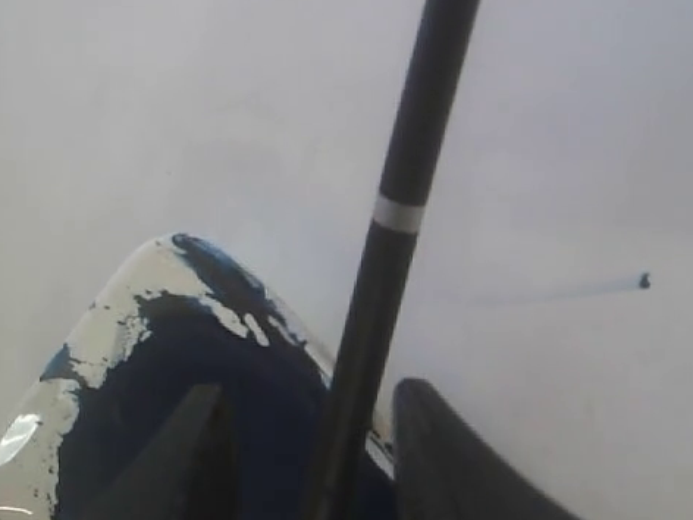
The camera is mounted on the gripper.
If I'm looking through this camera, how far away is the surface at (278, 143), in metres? Looks like 0.196 m.
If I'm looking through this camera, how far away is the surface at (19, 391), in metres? Looks like 0.324 m.
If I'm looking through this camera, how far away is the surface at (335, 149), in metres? Looks like 0.184 m.
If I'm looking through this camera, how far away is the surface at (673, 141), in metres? Looks like 0.136 m.
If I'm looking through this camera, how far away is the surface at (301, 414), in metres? Looks like 0.200 m.
